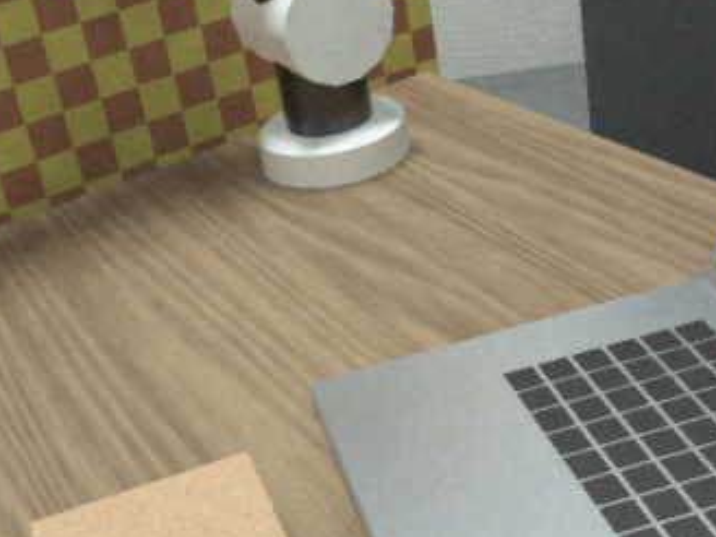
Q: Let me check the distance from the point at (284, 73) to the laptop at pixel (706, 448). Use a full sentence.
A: The point at (284, 73) and the laptop at pixel (706, 448) are 45.6 cm apart.
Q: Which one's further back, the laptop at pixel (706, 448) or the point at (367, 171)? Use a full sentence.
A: Looking at the laptop at pixel (706, 448) and the point at (367, 171), the one further back is the point at (367, 171).
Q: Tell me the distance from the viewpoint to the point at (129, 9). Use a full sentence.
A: Seen from the camera, the point at (129, 9) lies at a depth of 92.3 cm.
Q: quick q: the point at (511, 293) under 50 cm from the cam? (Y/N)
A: N.
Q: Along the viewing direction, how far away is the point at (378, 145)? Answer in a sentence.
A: The distance between the camera and the point at (378, 145) comes out to 88.4 cm.
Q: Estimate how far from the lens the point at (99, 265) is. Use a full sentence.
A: Relative to the camera, the point at (99, 265) sits at a depth of 84.2 cm.
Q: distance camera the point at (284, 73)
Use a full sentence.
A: The distance between the lens and the point at (284, 73) is 88.1 cm.
